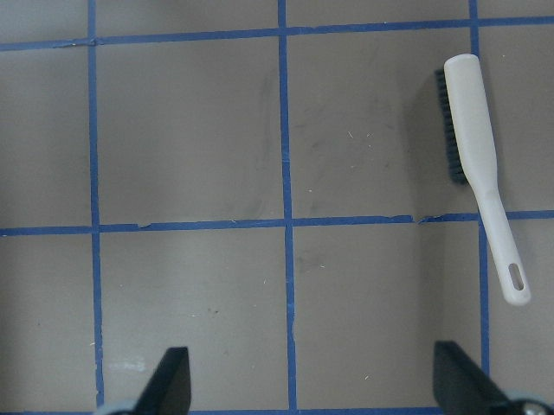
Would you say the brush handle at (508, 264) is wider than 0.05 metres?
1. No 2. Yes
1.
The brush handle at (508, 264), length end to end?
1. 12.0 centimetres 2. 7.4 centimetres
1.
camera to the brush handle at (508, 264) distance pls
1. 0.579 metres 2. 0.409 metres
2.
